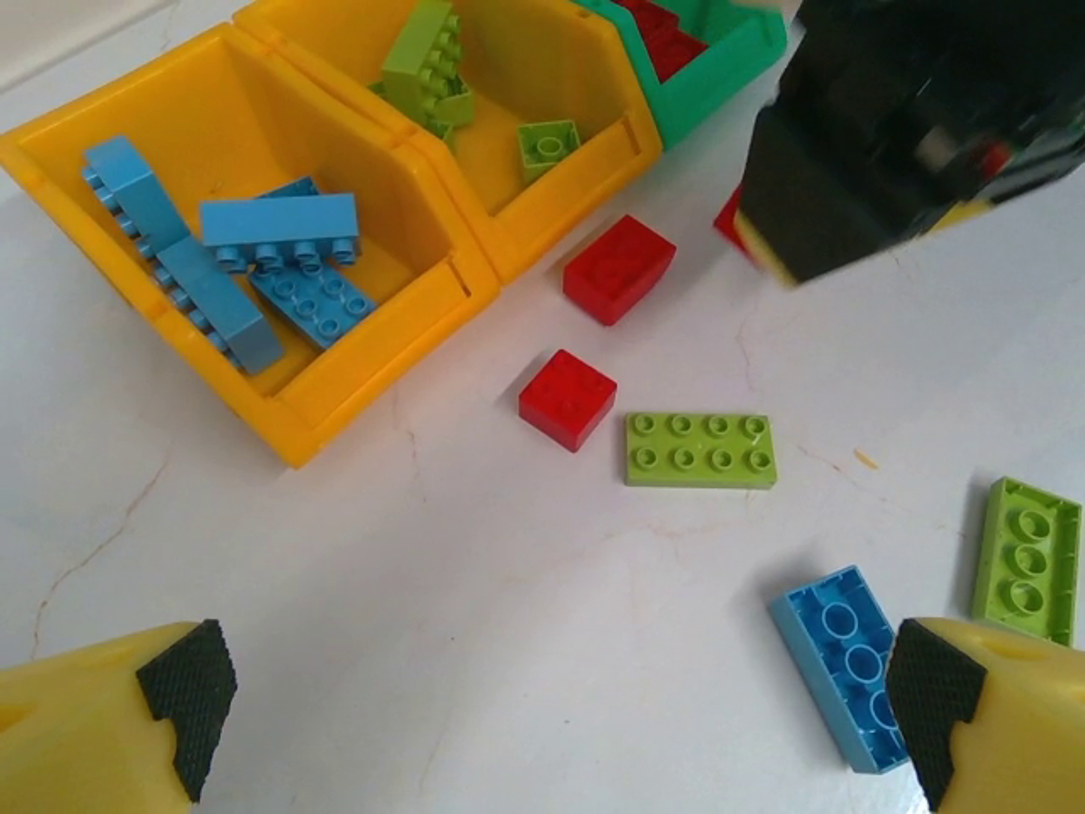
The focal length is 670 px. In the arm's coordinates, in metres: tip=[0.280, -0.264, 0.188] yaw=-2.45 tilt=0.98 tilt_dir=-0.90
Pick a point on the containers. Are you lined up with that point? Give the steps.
Containers: at (373, 363)
Spot straight below the gripper: (545, 739)
Offset right in the image ≈ -0.070 m
Offset up in the image ≈ 0.137 m
Image right, in the arm's axes = (cos(yaw), sin(yaw)) = (cos(-2.45), sin(-2.45)) = (-0.770, -0.638)
Image up, in the arm's axes = (-sin(yaw), cos(yaw)) = (0.638, -0.770)
Move = offset right × image right + offset up × image up = -0.070 × (-0.770, -0.638) + 0.137 × (0.638, -0.770) = (0.141, -0.061) m
Goal = tip + move = (0.280, -0.264) + (0.141, -0.061) = (0.421, -0.325) m
Distance to move = √(0.141² + (-0.061)²) = 0.154 m
Lined up (within 0.02 m)? 0.154 ≥ 0.02, so no
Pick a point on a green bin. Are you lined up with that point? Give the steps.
Green bin: at (699, 99)
Spot straight below the gripper: (545, 739)
Offset right in the image ≈ 0.084 m
Offset up in the image ≈ 0.303 m
Image right, in the arm's axes = (cos(yaw), sin(yaw)) = (cos(-2.45), sin(-2.45)) = (-0.770, -0.638)
Image up, in the arm's axes = (-sin(yaw), cos(yaw)) = (0.638, -0.770)
Move = offset right × image right + offset up × image up = 0.084 × (-0.770, -0.638) + 0.303 × (0.638, -0.770) = (0.129, -0.287) m
Goal = tip + move = (0.280, -0.264) + (0.129, -0.287) = (0.409, -0.551) m
Distance to move = √(0.129² + (-0.287)²) = 0.315 m
Lined up (within 0.02 m)? 0.315 ≥ 0.02, so no
